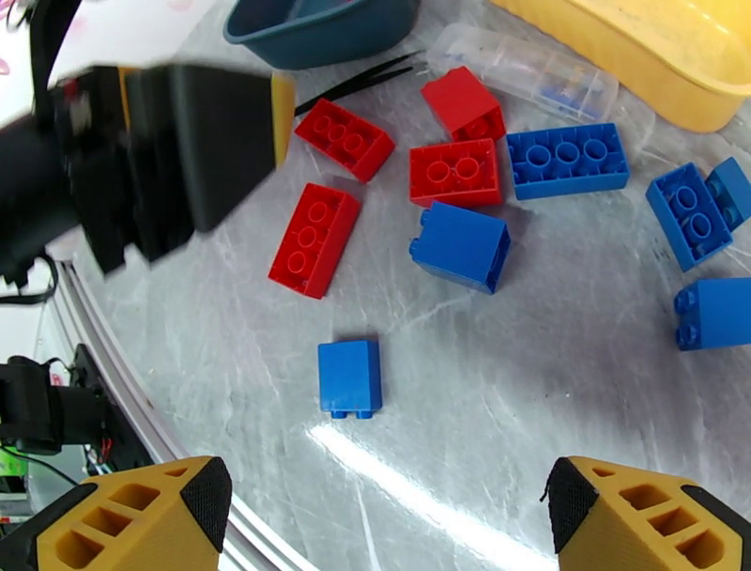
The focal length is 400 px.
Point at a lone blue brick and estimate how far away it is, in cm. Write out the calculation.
Position in the image: (350, 375)
Edge pixels: (348, 339), (351, 413)
Size in pixels = sqrt((351 - 348)**2 + (413 - 339)**2) = 74 px
Physical size ~ 4.0 cm
Distance from the camera = focal length * physical size / size in pixels = 400 * 4.0 / 74 = 21.6 cm
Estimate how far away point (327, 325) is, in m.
0.24
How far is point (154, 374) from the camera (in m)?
0.30
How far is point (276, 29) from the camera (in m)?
0.22
